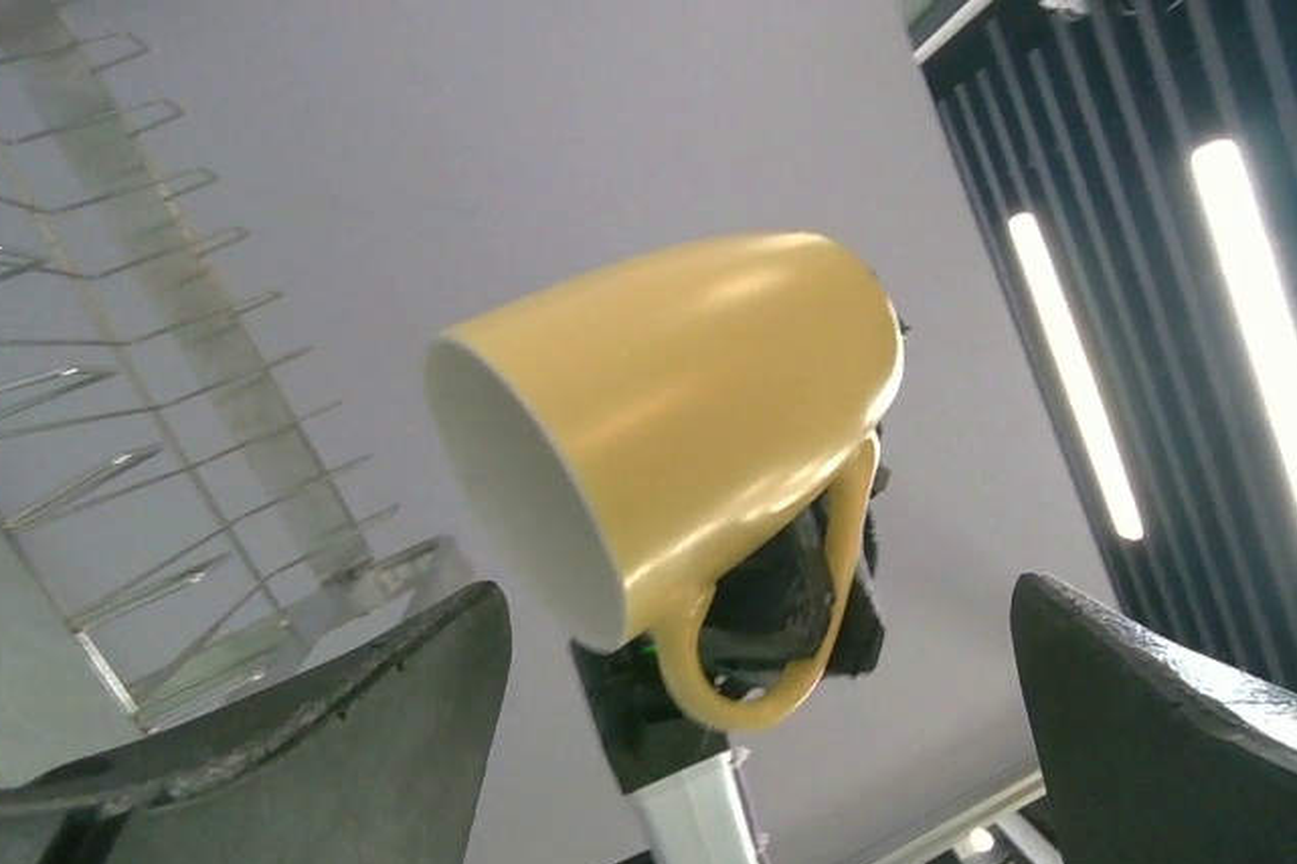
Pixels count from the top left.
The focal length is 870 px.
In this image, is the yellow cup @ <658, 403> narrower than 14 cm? Yes.
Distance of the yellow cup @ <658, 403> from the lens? Depth: 181 mm.
